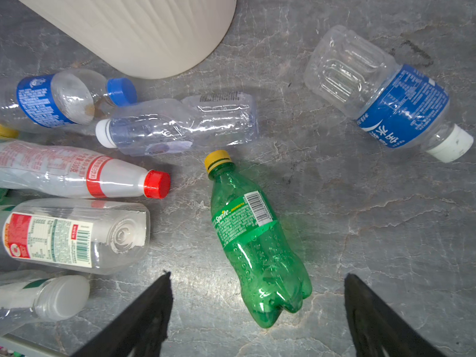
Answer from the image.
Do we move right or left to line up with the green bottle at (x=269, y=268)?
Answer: right
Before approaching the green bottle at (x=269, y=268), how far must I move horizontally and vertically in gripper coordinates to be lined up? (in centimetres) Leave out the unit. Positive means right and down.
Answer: [1.1, 5.5]
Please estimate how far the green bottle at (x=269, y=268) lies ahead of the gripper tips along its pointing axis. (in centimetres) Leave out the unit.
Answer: 5.4
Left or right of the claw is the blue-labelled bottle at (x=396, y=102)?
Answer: right
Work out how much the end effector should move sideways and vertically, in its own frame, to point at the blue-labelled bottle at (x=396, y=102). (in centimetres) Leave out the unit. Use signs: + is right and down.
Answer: [12.4, -5.9]
